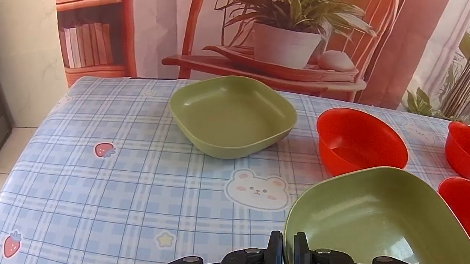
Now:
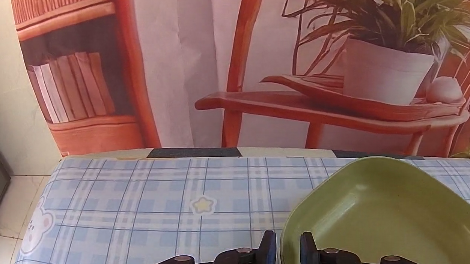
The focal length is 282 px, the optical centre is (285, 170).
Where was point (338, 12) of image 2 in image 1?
[248, 7]
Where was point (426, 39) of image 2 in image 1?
[311, 23]
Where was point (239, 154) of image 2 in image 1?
[175, 80]
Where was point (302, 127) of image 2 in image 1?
hidden
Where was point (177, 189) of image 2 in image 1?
[139, 88]
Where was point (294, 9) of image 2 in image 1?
[221, 5]
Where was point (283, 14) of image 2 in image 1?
[215, 8]
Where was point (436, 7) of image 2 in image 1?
[317, 1]
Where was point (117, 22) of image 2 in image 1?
[122, 7]
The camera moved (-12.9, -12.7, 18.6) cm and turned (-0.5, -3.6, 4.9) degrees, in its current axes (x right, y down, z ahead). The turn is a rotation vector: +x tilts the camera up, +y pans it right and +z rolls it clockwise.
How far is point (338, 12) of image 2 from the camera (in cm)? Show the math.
In image 1: (248, 7)
Lens distortion: too large to triangulate
Estimated depth ≈ 28.2 cm
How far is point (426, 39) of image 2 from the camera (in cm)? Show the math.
In image 1: (311, 23)
Lens distortion: too large to triangulate
Estimated depth ≈ 30.8 cm
